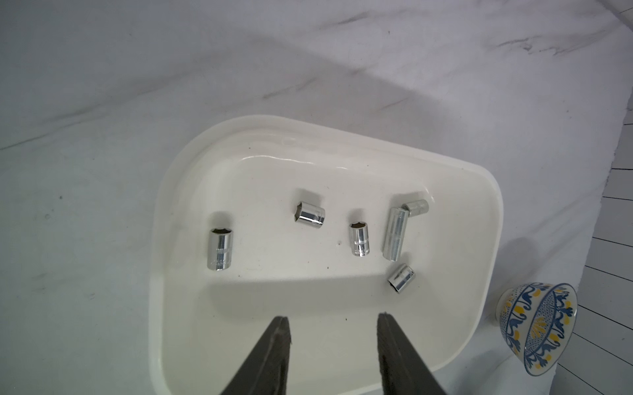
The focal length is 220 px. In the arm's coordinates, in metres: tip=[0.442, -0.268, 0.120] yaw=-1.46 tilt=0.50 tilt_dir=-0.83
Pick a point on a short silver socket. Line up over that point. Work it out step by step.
Short silver socket: pixel (418, 207)
Spot straight below the gripper: (276, 242)
Error right in the picture ~ 0.138 m
Error up in the picture ~ 0.018 m
Picture right, in the arm's axes = (cos(yaw), sin(yaw)) = (cos(-1.46), sin(-1.46)) = (0.111, -0.994)
Picture up, in the arm's axes = (-sin(yaw), cos(yaw)) = (0.994, 0.111)
Move = error right * picture right + error up * picture up = 0.138 * (0.111, -0.994) + 0.018 * (0.994, 0.111) = (0.033, -0.135) m
Target = tip + move = (0.442, -0.268) + (0.033, -0.135) = (0.475, -0.403) m
Length of the move = sqrt(0.033**2 + (-0.135)**2) = 0.139 m
Lined up to begin with (within 0.02 m)? 0.139 >= 0.02, so no
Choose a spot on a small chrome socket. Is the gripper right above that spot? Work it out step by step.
Small chrome socket: pixel (308, 214)
Spot straight below the gripper: (276, 242)
Error right in the picture ~ 0.027 m
Error up in the picture ~ 0.021 m
Picture right, in the arm's axes = (cos(yaw), sin(yaw)) = (cos(-1.46), sin(-1.46)) = (0.111, -0.994)
Picture up, in the arm's axes = (-sin(yaw), cos(yaw)) = (0.994, 0.111)
Move = error right * picture right + error up * picture up = 0.027 * (0.111, -0.994) + 0.021 * (0.994, 0.111) = (0.024, -0.025) m
Target = tip + move = (0.442, -0.268) + (0.024, -0.025) = (0.466, -0.293) m
Length of the move = sqrt(0.024**2 + (-0.025)**2) = 0.035 m
Lined up (within 0.02 m)? 0.035 >= 0.02, so no
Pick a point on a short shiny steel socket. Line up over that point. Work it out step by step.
Short shiny steel socket: pixel (221, 236)
Spot straight below the gripper: (276, 242)
Error right in the picture ~ -0.040 m
Error up in the picture ~ 0.014 m
Picture right, in the arm's axes = (cos(yaw), sin(yaw)) = (cos(-1.46), sin(-1.46)) = (0.111, -0.994)
Picture up, in the arm's axes = (-sin(yaw), cos(yaw)) = (0.994, 0.111)
Move = error right * picture right + error up * picture up = -0.040 * (0.111, -0.994) + 0.014 * (0.994, 0.111) = (0.009, 0.041) m
Target = tip + move = (0.442, -0.268) + (0.009, 0.041) = (0.451, -0.227) m
Length of the move = sqrt(0.009**2 + 0.041**2) = 0.042 m
Lined up to begin with (within 0.02 m)? 0.042 >= 0.02, so no
